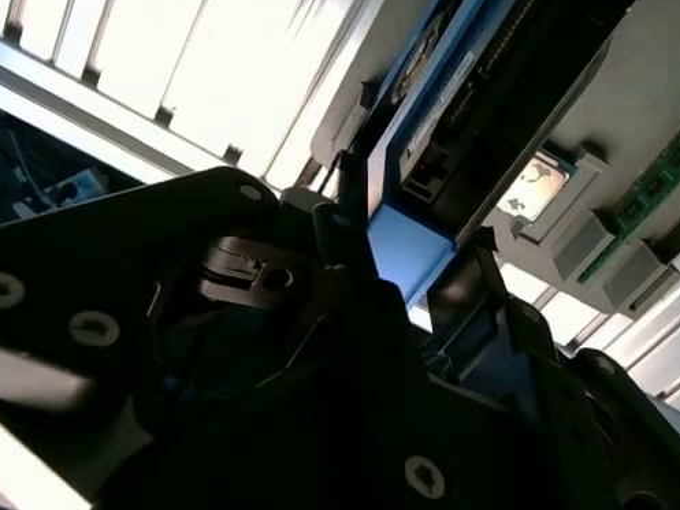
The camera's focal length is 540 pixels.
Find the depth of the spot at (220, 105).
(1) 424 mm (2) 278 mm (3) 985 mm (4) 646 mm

2

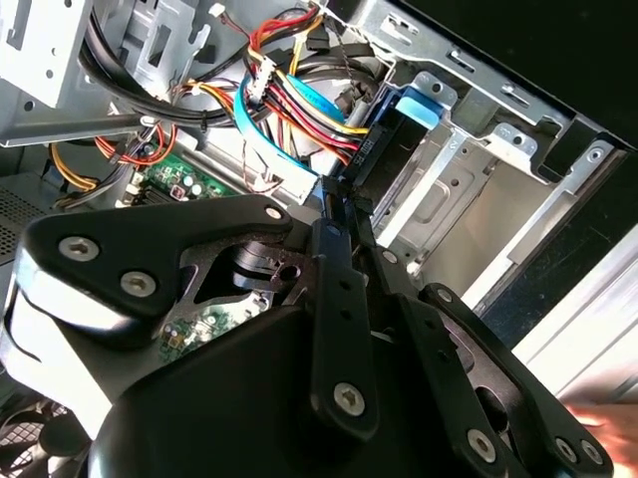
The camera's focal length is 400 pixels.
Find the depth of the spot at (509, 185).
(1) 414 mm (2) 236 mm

2

